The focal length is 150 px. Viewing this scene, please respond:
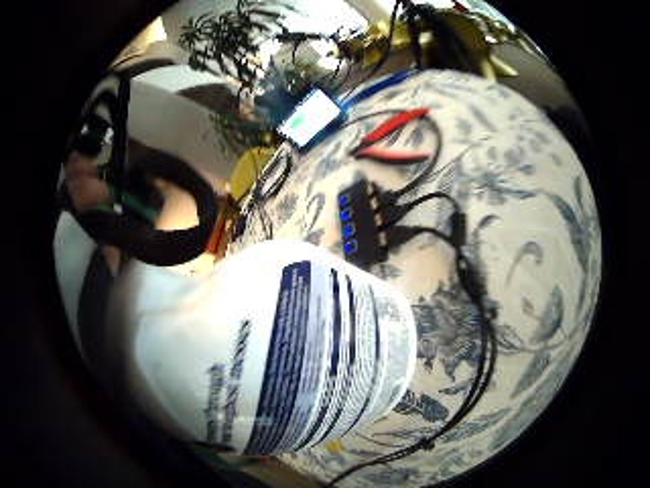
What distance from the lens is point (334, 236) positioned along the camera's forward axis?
0.185m

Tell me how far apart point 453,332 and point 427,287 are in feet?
0.131

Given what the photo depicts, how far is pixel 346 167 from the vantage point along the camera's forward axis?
208mm

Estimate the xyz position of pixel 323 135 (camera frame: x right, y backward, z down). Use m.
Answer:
(-0.012, -0.275, -0.201)

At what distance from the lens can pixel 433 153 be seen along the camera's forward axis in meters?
0.124

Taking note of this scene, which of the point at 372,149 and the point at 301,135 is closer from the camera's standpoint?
the point at 372,149

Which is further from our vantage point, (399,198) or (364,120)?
(364,120)

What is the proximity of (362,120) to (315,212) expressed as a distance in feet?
0.582

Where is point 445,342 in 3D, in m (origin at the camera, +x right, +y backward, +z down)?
(0.083, -0.077, 0.077)

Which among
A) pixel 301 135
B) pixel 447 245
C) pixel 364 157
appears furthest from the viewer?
pixel 301 135

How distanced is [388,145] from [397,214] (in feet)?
0.329

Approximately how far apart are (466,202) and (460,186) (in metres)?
0.017

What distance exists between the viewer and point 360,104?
0.782ft

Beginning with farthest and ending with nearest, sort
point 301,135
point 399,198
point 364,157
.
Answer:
point 301,135
point 364,157
point 399,198

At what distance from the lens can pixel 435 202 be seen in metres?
0.115

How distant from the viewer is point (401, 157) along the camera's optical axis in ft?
0.492

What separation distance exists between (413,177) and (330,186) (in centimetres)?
11.9

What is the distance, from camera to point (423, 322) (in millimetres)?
93

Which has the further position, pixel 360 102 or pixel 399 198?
pixel 360 102

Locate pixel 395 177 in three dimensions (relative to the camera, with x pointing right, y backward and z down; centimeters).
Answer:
(7.0, -15.1, -6.1)

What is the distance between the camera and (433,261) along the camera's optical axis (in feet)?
0.339

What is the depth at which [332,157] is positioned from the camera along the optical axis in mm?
240

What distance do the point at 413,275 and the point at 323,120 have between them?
298 millimetres
